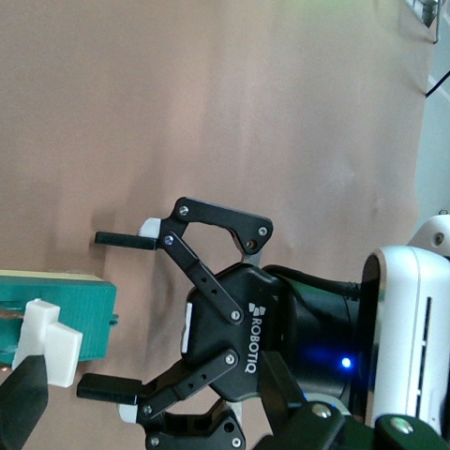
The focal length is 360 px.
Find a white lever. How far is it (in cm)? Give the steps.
Position in the image: (50, 342)
Endpoints: (19, 336), (80, 350)
Size in pixels = sqrt((80 - 19)**2 + (350 - 336)**2) = 63 px
Physical size ~ 2.7 cm
Distance from the camera = focal length * physical size / size in pixels = 360 * 2.7 / 63 = 15.4 cm
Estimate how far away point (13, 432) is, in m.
0.119
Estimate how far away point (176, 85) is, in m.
0.260
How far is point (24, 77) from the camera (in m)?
0.194
